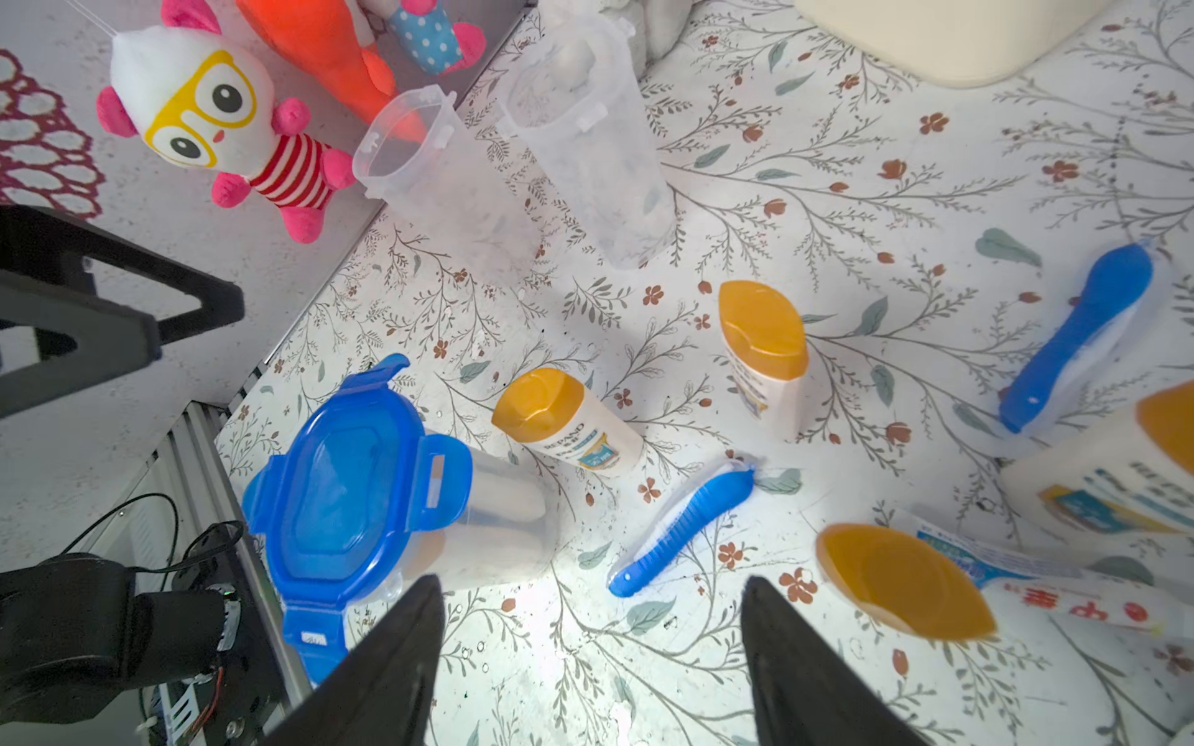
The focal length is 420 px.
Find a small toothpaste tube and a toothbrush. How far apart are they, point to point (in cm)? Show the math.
Small toothpaste tube: pixel (1059, 589), depth: about 17.3 cm
Toothbrush: pixel (723, 485), depth: about 23.8 cm
Offset in the image plane: about 12.1 cm
Depth offset = 23.8 - 17.3 = 6.5 cm
Total distance = sqrt(offset in the image plane^2 + depth offset^2) = sqrt(12.1^2 + 6.5^2) = 13.7 cm
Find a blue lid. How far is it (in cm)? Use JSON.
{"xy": [367, 483], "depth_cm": 17.0}
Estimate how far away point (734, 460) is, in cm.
24.9
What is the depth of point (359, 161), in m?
0.294
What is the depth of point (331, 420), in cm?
19.4
